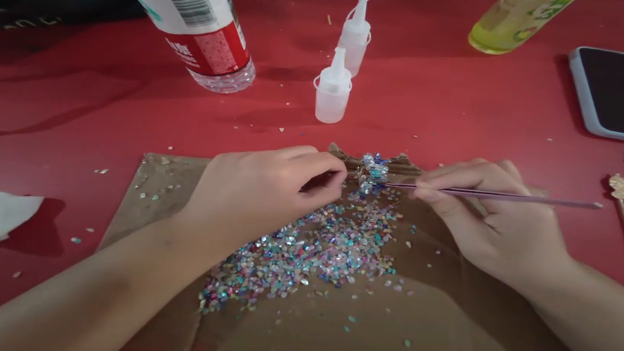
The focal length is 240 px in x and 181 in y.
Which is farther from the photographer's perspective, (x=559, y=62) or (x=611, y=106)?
(x=611, y=106)

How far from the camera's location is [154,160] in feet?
0.722

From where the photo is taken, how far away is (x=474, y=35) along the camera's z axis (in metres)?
0.271

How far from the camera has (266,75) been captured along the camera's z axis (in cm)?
26.6

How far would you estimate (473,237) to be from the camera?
14.7cm

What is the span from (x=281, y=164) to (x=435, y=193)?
3.96 inches

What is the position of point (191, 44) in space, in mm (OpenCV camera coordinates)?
(-92, -134, 179)

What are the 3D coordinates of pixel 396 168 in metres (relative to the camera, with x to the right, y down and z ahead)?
(0.078, -0.009, 0.219)

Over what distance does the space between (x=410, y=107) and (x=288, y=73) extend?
0.148 meters

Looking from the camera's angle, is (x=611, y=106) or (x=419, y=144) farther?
(x=611, y=106)

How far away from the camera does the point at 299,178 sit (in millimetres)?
157

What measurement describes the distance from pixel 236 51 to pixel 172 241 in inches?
7.93

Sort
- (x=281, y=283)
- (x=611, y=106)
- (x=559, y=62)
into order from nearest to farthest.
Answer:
(x=281, y=283) < (x=559, y=62) < (x=611, y=106)

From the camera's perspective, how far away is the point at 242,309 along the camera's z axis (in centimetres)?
18.3

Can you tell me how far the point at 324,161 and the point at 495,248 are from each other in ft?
0.405

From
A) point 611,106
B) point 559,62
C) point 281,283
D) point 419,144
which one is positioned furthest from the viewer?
point 611,106

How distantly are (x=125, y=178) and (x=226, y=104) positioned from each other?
5.06 inches

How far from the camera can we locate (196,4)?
14.6 cm

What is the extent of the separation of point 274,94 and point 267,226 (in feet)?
0.605

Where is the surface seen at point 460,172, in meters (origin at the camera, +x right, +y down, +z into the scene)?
(0.089, -0.003, 0.141)

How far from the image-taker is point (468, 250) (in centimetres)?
15.2

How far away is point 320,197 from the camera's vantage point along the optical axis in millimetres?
180

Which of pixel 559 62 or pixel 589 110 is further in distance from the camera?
pixel 559 62
